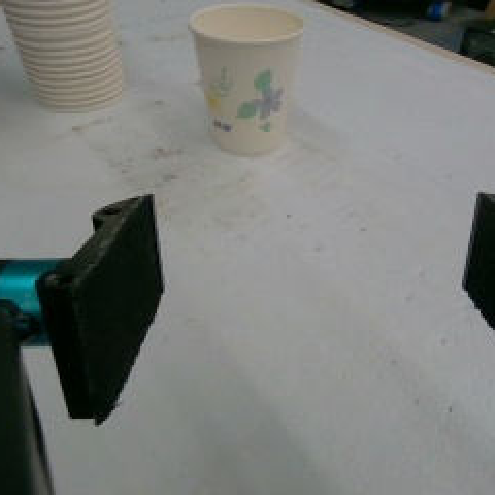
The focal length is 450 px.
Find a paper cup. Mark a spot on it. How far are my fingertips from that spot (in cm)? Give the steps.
Where the fingertips would meet: pixel (313, 281), depth ~ 11.2 cm
Paper cup: pixel (244, 95), depth ~ 27.6 cm
Forward = object depth - fingertip depth = 27.6 - 11.2 = 16.4 cm
Right of the fingertips ~ -2.9 cm
Down from the fingertips ~ -10.2 cm
Straight-line distance = sqrt(forward**2 + right**2 + down**2) = sqrt(16.4**2 + (-2.9)**2 + (-10.2)**2) = 19.5 cm
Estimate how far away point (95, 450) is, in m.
0.163
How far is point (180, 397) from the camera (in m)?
0.180
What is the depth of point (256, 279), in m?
0.227
